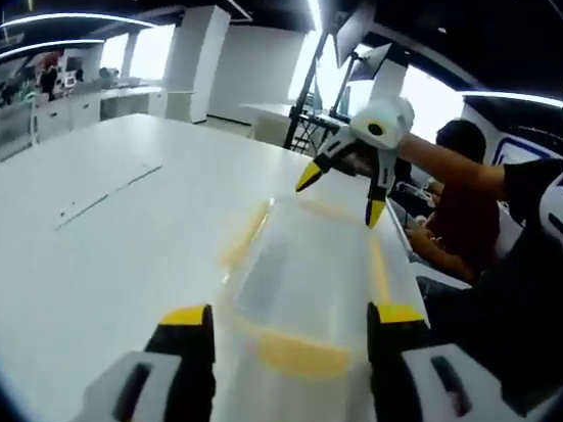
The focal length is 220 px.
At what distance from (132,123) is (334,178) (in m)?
0.872

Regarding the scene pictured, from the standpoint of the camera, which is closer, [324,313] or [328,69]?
[324,313]

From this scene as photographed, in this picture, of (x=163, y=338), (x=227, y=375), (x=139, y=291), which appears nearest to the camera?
(x=163, y=338)

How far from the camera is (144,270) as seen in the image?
211mm

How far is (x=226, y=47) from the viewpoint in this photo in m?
3.982

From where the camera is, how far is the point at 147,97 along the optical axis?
217.4 centimetres

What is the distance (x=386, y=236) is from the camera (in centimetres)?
42.6

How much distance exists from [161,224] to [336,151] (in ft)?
0.939

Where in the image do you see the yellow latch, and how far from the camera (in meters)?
(297, 354), 0.180 meters

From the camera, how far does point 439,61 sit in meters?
2.905

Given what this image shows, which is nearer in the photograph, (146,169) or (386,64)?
(146,169)

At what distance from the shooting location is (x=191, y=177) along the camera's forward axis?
43.2 centimetres

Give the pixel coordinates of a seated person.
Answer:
[461, 218]

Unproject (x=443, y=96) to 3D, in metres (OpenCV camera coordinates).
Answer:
(4.059, -2.849, 3.658)

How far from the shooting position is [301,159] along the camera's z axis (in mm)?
740

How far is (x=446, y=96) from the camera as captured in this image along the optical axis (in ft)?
11.942

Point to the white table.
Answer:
(88,228)

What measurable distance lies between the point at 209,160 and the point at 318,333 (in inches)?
18.71

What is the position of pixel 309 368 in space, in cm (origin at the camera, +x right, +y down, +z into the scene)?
(2.6, 15.3, 16.7)

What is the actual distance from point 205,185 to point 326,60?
4.830 metres
